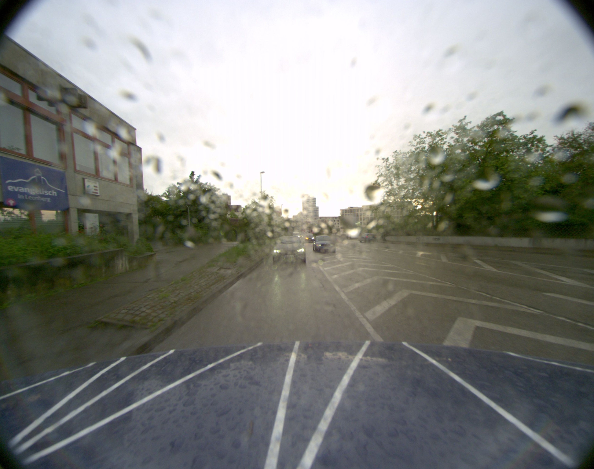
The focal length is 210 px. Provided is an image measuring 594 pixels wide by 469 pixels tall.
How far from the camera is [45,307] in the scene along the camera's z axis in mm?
4447

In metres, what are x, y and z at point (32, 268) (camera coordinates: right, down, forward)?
(-6.09, 0.73, 4.78)

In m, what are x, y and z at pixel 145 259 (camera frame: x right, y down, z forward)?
(-6.40, 0.96, 8.74)

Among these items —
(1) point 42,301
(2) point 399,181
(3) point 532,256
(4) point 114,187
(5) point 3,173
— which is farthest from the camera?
(2) point 399,181

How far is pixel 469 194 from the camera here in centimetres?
1773

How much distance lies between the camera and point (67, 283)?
5353mm

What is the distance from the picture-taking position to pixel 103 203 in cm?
982

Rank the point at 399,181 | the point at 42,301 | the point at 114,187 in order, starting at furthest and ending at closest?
the point at 399,181 > the point at 114,187 > the point at 42,301

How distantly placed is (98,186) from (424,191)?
32356mm

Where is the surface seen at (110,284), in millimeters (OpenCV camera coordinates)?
(-5705, 1457, 6325)

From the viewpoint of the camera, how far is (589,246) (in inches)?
466

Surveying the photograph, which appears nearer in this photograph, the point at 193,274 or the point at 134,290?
the point at 134,290

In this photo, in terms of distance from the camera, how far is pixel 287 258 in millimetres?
11244

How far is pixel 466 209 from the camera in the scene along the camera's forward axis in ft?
63.0

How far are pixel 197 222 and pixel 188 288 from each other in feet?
59.0

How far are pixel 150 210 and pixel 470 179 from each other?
122 ft

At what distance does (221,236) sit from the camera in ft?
99.1

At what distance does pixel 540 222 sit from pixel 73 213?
92.4 feet

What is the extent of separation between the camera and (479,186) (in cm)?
1892

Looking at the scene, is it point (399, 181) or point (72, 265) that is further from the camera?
point (399, 181)

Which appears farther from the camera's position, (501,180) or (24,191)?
(501,180)

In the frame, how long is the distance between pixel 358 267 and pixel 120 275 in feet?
31.0

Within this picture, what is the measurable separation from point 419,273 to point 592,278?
4916 millimetres
